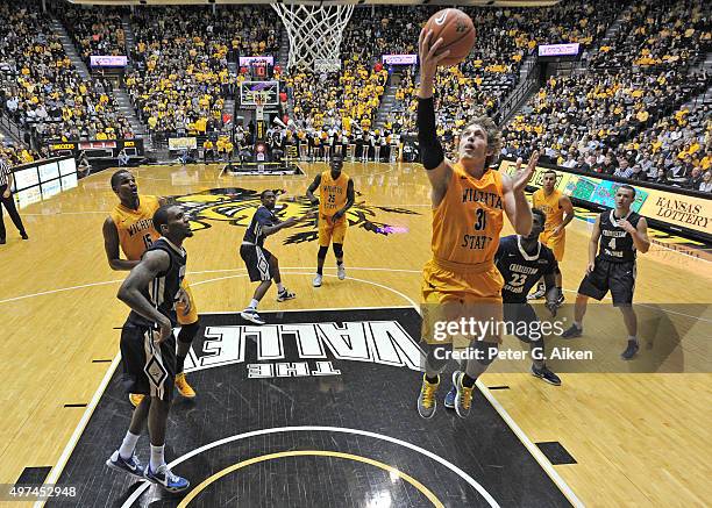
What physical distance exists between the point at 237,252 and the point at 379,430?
5884 millimetres

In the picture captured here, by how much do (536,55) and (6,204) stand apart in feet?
92.8

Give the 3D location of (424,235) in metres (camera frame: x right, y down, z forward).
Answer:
(1.41, -0.39, 10.86)

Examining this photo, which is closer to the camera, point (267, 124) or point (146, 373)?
point (146, 373)

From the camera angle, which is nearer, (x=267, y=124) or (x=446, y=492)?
(x=446, y=492)

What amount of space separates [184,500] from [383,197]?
1254 cm

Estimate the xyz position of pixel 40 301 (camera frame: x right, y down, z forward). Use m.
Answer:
(-4.23, 0.64, 7.00)

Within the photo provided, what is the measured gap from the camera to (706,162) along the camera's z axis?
542 inches

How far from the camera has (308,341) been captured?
19.0 ft

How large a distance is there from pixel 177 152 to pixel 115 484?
23.1 meters

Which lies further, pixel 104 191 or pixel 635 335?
pixel 104 191

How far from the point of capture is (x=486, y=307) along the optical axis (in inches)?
135

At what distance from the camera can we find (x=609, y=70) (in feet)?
77.4

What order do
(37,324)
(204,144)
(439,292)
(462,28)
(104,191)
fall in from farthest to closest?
(204,144)
(104,191)
(37,324)
(439,292)
(462,28)

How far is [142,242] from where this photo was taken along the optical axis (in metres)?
4.59

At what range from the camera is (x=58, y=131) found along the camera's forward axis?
22.2 meters

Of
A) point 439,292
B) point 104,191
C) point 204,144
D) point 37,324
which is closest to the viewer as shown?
point 439,292

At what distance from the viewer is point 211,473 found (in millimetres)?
3645

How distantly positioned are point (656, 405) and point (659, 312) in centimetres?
267

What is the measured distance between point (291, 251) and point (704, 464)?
703 cm

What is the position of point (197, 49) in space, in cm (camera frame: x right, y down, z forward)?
(-929, -1198, 3056)

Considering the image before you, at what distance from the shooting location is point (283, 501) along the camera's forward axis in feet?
11.2

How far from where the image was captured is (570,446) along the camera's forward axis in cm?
404
